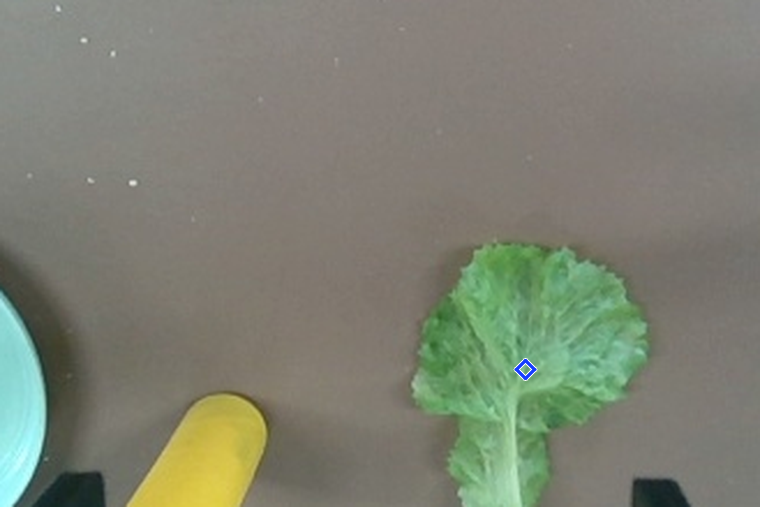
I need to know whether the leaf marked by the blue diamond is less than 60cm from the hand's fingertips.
Yes
